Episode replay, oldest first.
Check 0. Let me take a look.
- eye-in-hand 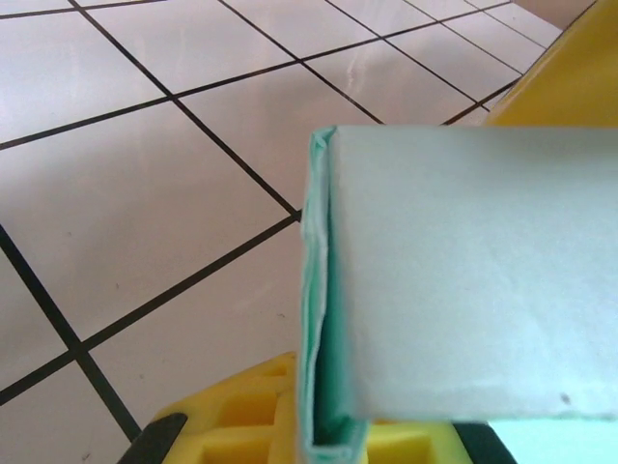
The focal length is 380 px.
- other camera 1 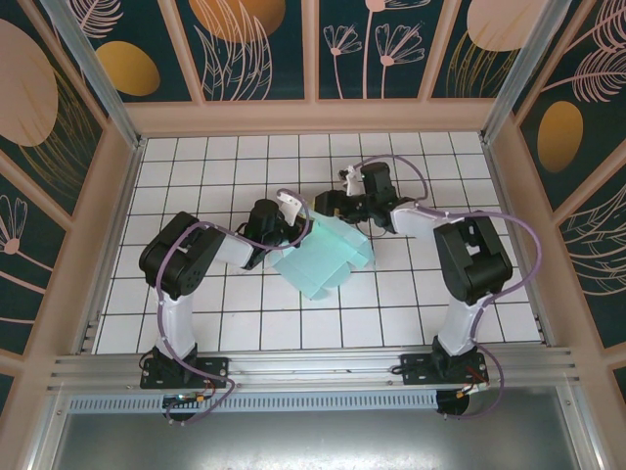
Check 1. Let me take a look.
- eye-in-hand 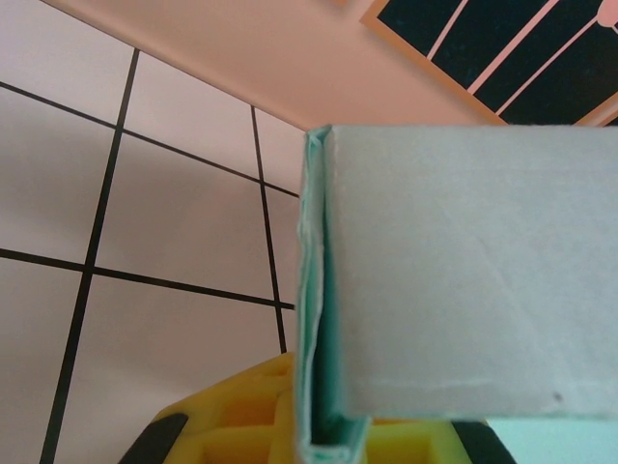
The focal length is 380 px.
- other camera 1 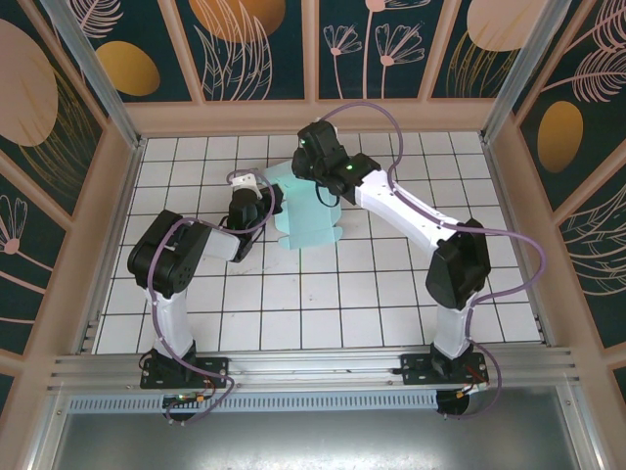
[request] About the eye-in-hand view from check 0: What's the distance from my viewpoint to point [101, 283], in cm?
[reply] 13.6 centimeters.
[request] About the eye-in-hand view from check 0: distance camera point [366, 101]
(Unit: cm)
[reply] 25.4 centimeters.
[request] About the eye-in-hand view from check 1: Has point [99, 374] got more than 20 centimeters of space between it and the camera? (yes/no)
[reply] No.
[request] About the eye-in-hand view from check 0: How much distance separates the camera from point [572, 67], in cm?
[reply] 8.5 centimeters.
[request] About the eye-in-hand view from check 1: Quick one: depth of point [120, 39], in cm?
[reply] 28.3 centimeters.
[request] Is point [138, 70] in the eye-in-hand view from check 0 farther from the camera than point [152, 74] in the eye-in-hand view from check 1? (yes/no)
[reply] No.
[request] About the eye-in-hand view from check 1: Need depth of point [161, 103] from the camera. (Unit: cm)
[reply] 26.6 centimeters.
